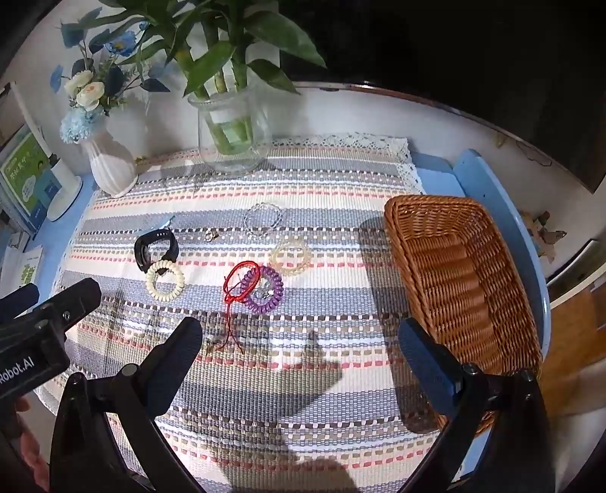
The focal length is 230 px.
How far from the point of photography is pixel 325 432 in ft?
0.621

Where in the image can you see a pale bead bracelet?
(290, 256)

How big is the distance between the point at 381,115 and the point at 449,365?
43.4 centimetres

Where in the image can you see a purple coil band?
(265,290)

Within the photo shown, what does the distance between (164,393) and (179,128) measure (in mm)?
488

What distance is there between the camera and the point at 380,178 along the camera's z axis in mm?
375

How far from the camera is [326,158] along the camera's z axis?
402 millimetres

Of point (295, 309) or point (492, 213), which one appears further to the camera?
point (492, 213)

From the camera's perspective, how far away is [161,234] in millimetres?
298

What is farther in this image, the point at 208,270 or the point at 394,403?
the point at 208,270

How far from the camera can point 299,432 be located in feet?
0.623

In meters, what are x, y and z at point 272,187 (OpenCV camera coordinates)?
(-0.047, -0.104, 0.363)

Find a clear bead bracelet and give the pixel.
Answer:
(264, 219)

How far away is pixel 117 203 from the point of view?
0.359 m

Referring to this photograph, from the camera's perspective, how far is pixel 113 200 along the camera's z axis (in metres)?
0.366

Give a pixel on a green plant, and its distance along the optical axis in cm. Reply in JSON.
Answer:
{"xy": [233, 133], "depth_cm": 31.3}

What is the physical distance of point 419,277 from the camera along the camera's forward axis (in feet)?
0.674

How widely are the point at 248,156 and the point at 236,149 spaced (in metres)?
0.027

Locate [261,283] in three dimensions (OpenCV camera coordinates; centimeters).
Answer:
(-4.9, 3.8, 27.9)

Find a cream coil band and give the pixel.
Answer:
[165, 281]

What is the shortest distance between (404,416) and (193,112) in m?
0.584

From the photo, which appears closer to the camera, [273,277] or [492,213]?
[273,277]

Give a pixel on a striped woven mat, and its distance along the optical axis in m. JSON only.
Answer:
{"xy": [303, 398], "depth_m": 0.211}
